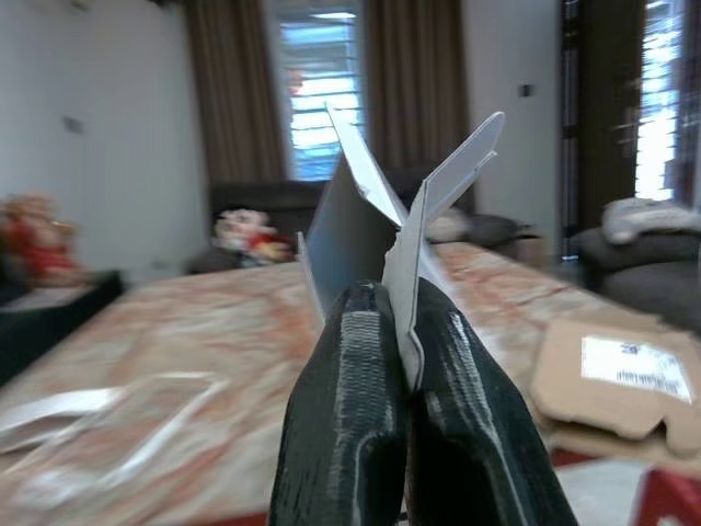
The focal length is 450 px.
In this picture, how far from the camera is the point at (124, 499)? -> It's roughly 364 mm from the lens.
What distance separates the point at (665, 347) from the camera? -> Approximately 514 mm.
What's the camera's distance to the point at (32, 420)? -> Maybe 457 mm.
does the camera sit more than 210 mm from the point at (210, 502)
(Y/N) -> Y.
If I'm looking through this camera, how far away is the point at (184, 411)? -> 493 mm or so.
